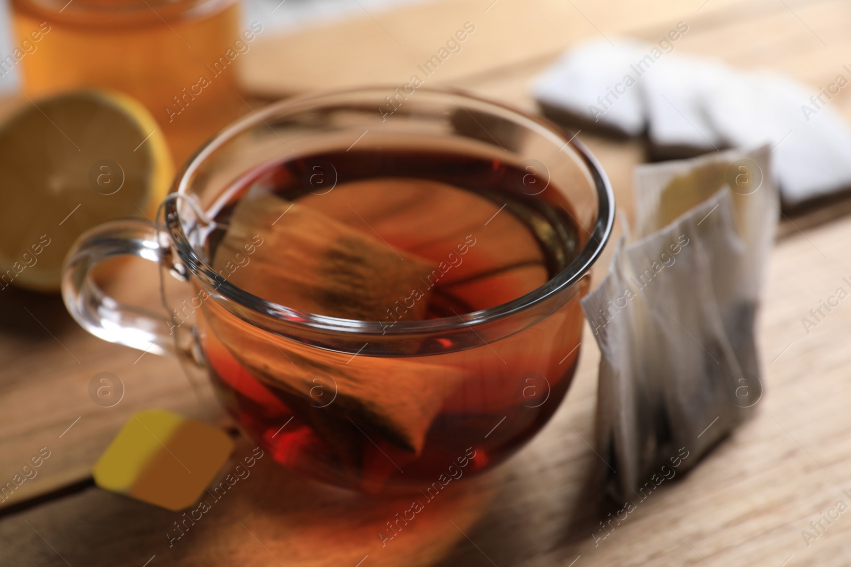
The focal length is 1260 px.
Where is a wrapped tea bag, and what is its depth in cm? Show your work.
Position in the image: (682, 316)
Endpoints: (633, 494), (725, 153)
Size in pixels = √((725 - 633)² + (494 - 153)²) = 353 px
Real size ≈ 7.6 cm
Distance = focal length · real size / size in pixels = 1260 · 7.6 / 353 = 27.1 cm
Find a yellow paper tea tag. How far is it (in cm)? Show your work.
Position in the image: (161, 458)
Endpoints: (92, 472), (232, 448)
Size in pixels = √((232 - 92)² + (472 - 448)²) = 142 px
Real size ≈ 3.0 cm
Distance = focal length · real size / size in pixels = 1260 · 3.0 / 142 = 26.6 cm
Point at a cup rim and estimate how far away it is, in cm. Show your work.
Position in the image: (398, 327)
Endpoints: (167, 228), (609, 228)
Size in pixels = 609 - 167 = 442 px
Real size ≈ 8.2 cm
Distance = focal length · real size / size in pixels = 1260 · 8.2 / 442 = 23.4 cm
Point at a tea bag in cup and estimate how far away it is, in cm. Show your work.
Position in the image: (335, 290)
Endpoints: (249, 194), (417, 451)
Size in pixels = √((417 - 249)² + (451 - 194)²) = 307 px
Real size ≈ 6.0 cm
Distance = focal length · real size / size in pixels = 1260 · 6.0 / 307 = 24.6 cm
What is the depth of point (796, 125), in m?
0.355
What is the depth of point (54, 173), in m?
0.313
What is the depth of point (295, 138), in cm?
29.5
